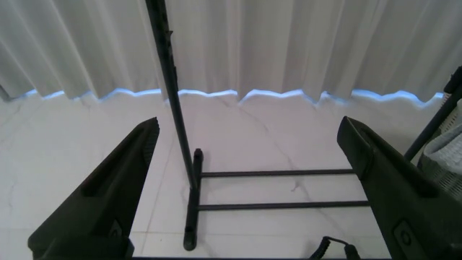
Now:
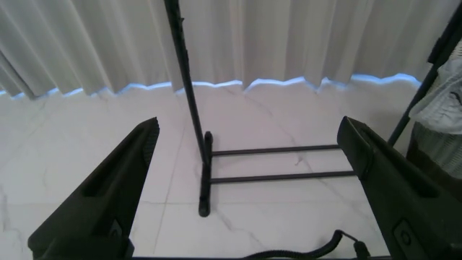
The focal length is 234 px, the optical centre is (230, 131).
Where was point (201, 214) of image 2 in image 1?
[185, 248]
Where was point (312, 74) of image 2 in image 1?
[311, 87]
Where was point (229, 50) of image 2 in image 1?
[225, 58]
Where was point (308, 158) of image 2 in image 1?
[306, 184]
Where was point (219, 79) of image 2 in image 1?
[212, 88]
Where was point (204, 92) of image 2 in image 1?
[196, 101]
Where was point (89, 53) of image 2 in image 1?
[72, 54]
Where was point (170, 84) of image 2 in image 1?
[159, 91]
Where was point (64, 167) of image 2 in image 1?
[35, 183]
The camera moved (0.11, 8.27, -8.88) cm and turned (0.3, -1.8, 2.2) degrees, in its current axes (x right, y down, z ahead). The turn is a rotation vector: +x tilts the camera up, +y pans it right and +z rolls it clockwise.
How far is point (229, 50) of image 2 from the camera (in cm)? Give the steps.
In image 1: (225, 58)
Lens distortion: small
Corrected for the turn = (225, 58) rotated by (-0.3, 1.8, -2.2) degrees = (230, 59)
Parallax in y = 59 - 50 = 9 px, too small to triangulate
Estimated depth ≈ 132.4 cm
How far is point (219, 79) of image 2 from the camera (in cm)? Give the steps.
In image 1: (212, 88)
Lens distortion: small
Corrected for the turn = (212, 88) rotated by (-0.3, 1.8, -2.2) degrees = (218, 90)
Parallax in y = 90 - 79 = 11 px
Pixels from centre = 90 - 131 = -41 px
Depth = (focal length * move down - pixels from centre * move ahead) / parallax = (234 * 8.27 - (-41) * (-8.88)) / 11 = (1935.18 - 364.08) / 11 = 1571.1 / 11 = 142.8 cm
